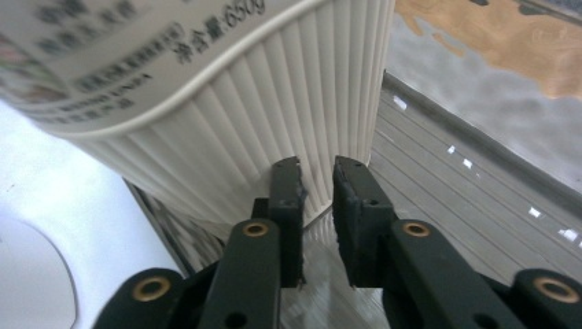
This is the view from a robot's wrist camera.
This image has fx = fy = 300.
- which farther point 84,174 vs point 485,158: Point 84,174.
- point 111,244 depth value: 17.4 centimeters.
- point 573,161 depth estimate: 13.8 centimeters.
- proximity winner point 121,262 vs point 19,152: Point 121,262.
- point 497,202 depth value: 15.0 centimeters.
- point 497,202 → point 485,158 length: 2.5 centimeters.
